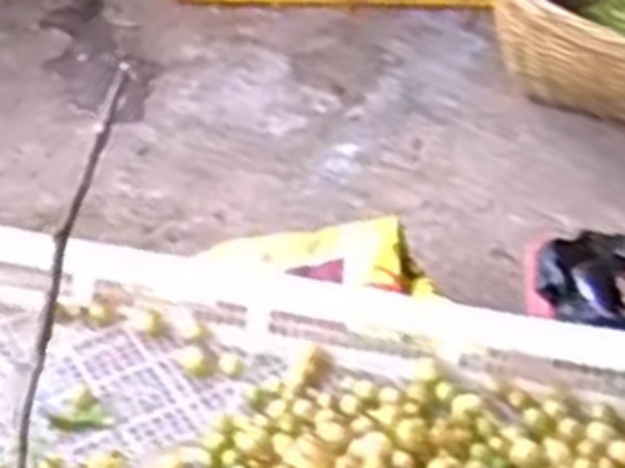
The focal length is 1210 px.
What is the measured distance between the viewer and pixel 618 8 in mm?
1597

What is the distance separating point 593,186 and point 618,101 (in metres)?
0.106

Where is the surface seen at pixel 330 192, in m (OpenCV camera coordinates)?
(0.020, -0.050, 1.422)

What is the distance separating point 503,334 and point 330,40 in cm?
101.0

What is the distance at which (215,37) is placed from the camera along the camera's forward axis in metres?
1.734

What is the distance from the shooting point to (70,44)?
5.635 ft

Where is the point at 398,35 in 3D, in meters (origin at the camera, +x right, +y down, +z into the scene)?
(0.122, -0.288, 1.753)

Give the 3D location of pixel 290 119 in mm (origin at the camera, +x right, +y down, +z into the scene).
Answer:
(-29, -148, 1548)

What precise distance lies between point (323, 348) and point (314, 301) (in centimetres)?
4.7

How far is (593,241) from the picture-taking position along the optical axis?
1.064m

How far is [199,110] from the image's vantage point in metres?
1.574

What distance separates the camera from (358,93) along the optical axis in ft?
5.245

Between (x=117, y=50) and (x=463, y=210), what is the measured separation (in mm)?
575

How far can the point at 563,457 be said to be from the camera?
0.699 m

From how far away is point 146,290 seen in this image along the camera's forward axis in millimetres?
802

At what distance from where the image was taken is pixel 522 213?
1409mm

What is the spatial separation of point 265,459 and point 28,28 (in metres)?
1.211
